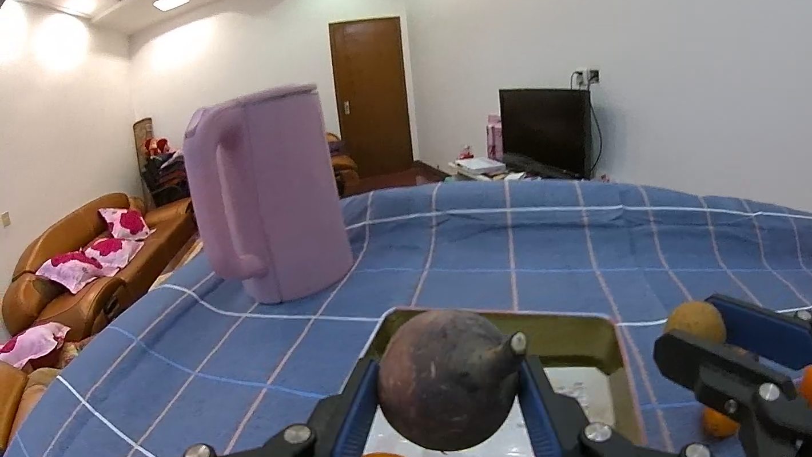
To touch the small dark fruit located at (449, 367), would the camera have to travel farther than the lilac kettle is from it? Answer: no
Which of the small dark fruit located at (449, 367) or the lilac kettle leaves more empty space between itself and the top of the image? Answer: the small dark fruit
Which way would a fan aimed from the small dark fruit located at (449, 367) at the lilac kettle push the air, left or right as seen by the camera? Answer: left
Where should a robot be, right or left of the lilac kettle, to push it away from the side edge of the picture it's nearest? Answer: left
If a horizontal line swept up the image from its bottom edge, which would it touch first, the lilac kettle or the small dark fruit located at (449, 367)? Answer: the small dark fruit
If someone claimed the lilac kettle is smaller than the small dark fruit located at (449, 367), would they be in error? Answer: yes
